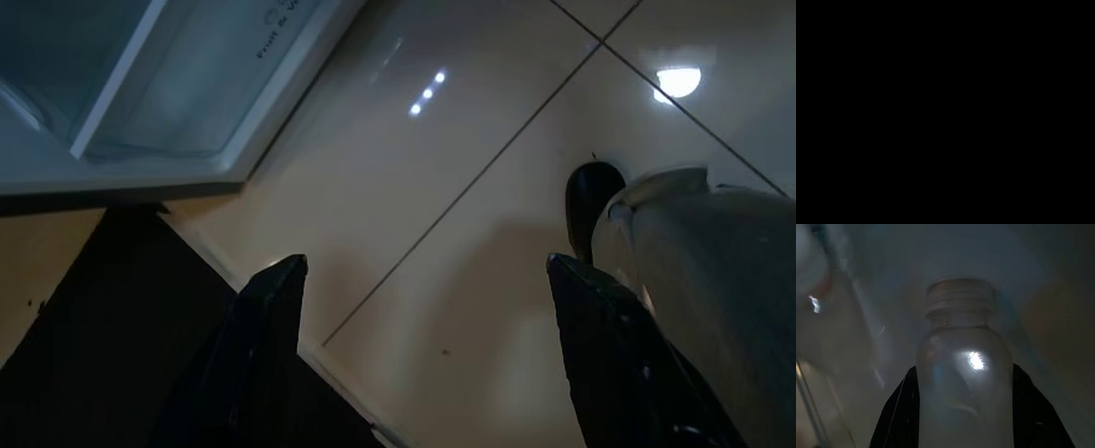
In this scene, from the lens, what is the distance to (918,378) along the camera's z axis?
8.4 centimetres

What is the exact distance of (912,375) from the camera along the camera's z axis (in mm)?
92

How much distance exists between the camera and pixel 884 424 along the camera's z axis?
6.6 cm

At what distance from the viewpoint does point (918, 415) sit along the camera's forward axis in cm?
8.4

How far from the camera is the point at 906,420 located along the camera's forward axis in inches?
2.77

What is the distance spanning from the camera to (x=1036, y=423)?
0.066m

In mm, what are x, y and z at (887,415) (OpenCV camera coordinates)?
(-21, 31, 70)

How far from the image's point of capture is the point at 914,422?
0.257ft

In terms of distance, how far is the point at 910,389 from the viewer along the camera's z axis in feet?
0.272

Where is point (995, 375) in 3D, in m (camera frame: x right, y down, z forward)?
(0.023, 0.019, 0.082)

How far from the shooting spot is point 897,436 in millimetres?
66

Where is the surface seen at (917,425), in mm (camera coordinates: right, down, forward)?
(-12, 41, 83)
